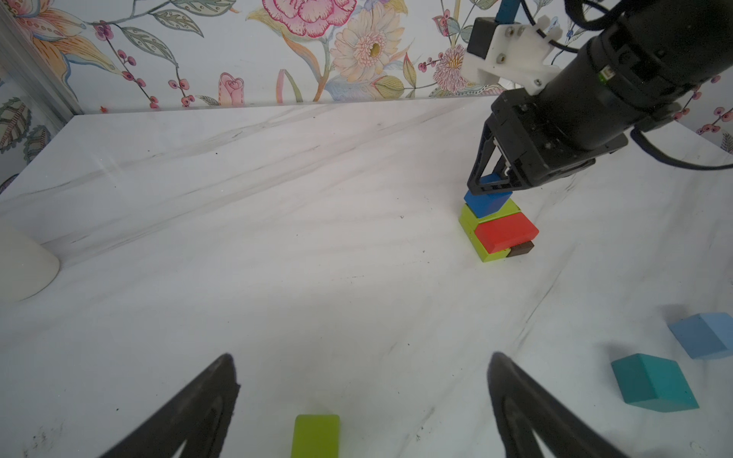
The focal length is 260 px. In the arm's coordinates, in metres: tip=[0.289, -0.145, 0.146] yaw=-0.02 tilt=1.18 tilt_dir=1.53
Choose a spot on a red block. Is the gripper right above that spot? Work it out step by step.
Red block: pixel (506, 234)
Going straight down, the gripper lands at: (352, 418)
Gap right in the picture ≈ 0.164 m
Gap up in the picture ≈ 0.149 m
Picture right, in the arm's axes = (cos(yaw), sin(yaw)) = (cos(-0.02), sin(-0.02)) = (1.000, -0.020)
Picture up, in the arm's axes = (-sin(yaw), cos(yaw)) = (0.020, 1.000)
Move = gap right × picture right + gap up × picture up = 0.164 × (1.000, -0.020) + 0.149 × (0.020, 1.000) = (0.167, 0.146) m
New position = tip + move = (0.289, -0.145) + (0.167, 0.146) = (0.456, 0.001) m
Distance to move = √(0.167² + 0.146²) = 0.222 m
Lined up (within 0.02 m)? 0.222 ≥ 0.02, so no
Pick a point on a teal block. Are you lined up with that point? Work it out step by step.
Teal block: pixel (652, 383)
Going straight down, the gripper lands at: (352, 418)
Gap right in the picture ≈ 0.229 m
Gap up in the picture ≈ 0.017 m
Picture right, in the arm's axes = (cos(yaw), sin(yaw)) = (cos(-0.02), sin(-0.02)) = (1.000, -0.020)
Picture up, in the arm's axes = (-sin(yaw), cos(yaw)) = (0.020, 1.000)
Move = gap right × picture right + gap up × picture up = 0.229 × (1.000, -0.020) + 0.017 × (0.020, 1.000) = (0.229, 0.012) m
New position = tip + move = (0.289, -0.145) + (0.229, 0.012) = (0.518, -0.133) m
Distance to move = √(0.229² + 0.012²) = 0.229 m
Lined up (within 0.02 m)? 0.229 ≥ 0.02, so no
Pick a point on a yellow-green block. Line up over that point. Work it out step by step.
Yellow-green block: pixel (316, 436)
Going straight down, the gripper lands at: (352, 418)
Gap right in the picture ≈ -0.024 m
Gap up in the picture ≈ -0.011 m
Picture right, in the arm's axes = (cos(yaw), sin(yaw)) = (cos(-0.02), sin(-0.02)) = (1.000, -0.020)
Picture up, in the arm's axes = (-sin(yaw), cos(yaw)) = (0.020, 1.000)
Move = gap right × picture right + gap up × picture up = -0.024 × (1.000, -0.020) + (-0.011) × (0.020, 1.000) = (-0.024, -0.011) m
New position = tip + move = (0.289, -0.145) + (-0.024, -0.011) = (0.265, -0.156) m
Distance to move = √((-0.024)² + (-0.011)²) = 0.026 m
Lined up before the move (within 0.02 m)? 0.026 ≥ 0.02, so no
